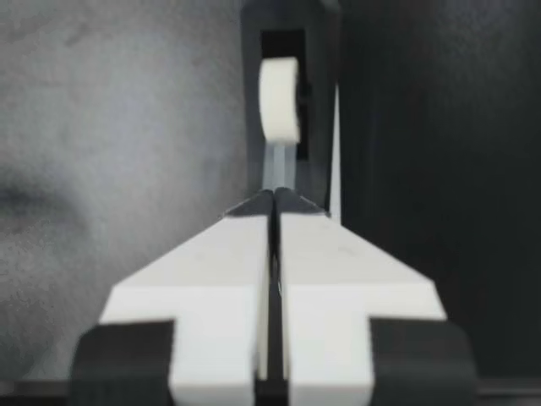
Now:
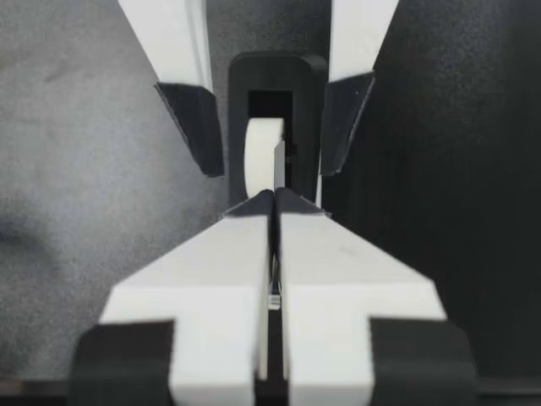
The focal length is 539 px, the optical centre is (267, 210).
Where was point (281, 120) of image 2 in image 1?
[294, 60]
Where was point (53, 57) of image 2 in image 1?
[73, 21]
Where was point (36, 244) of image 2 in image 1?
[63, 204]
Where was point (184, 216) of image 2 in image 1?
[205, 168]
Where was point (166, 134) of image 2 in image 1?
[184, 89]
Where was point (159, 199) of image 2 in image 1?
[180, 153]
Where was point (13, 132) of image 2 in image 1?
[38, 96]
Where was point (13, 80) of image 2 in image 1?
[36, 46]
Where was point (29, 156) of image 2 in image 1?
[53, 119]
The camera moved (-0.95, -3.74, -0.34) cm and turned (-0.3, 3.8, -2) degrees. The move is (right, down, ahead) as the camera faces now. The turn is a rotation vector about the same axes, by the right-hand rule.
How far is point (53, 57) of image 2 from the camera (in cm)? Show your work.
Same point in image 1: (73, 21)
Lens distortion: small
Without the rotation = (73, 21) rotated by (0.3, -3.8, 2) degrees = (38, 5)
Parallax in y = 5 - 57 = -52 px
Pixels from centre = 5 - 210 = -205 px
Depth = (focal length * move down - pixels from centre * move ahead) / parallax = (539 * (-3.74) - (-205) * (-0.34)) / (-52) = (-2015.86 - 69.7) / (-52) = -2085.56 / (-52) = 40.1 cm
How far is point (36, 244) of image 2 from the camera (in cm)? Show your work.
Same point in image 1: (63, 204)
Lens distortion: small
Without the rotation = (63, 204) rotated by (0.3, -3.8, 2) degrees = (21, 193)
Parallax in y = 193 - 244 = -51 px
Pixels from centre = 193 - 210 = -17 px
Depth = (focal length * move down - pixels from centre * move ahead) / parallax = (539 * (-3.74) - (-17) * (-0.34)) / (-51) = (-2015.86 - 5.78) / (-51) = -2021.64 / (-51) = 39.6 cm
